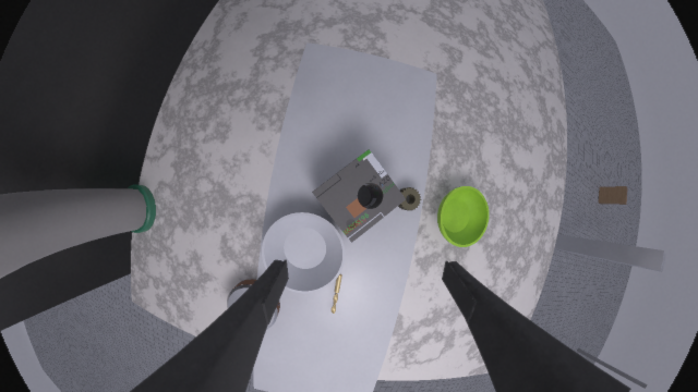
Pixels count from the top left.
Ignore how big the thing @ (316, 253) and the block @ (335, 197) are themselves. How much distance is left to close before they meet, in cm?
Approximately 0.6 centimeters.
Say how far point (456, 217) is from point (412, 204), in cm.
Approximately 9.7 centimeters.
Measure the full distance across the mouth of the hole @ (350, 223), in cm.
Approximately 1.1 centimeters.
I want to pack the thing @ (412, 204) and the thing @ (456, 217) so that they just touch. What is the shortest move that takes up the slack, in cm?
Approximately 3.3 centimeters.
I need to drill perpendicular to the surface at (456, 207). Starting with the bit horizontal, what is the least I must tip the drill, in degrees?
Approximately 90°.
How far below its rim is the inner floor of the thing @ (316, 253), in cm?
Approximately 3.8 centimeters.
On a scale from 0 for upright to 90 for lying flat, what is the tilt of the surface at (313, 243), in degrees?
Approximately 90°.
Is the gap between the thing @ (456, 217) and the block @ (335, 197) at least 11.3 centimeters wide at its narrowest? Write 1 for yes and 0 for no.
0
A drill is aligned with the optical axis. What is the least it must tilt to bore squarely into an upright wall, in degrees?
Approximately 84°.
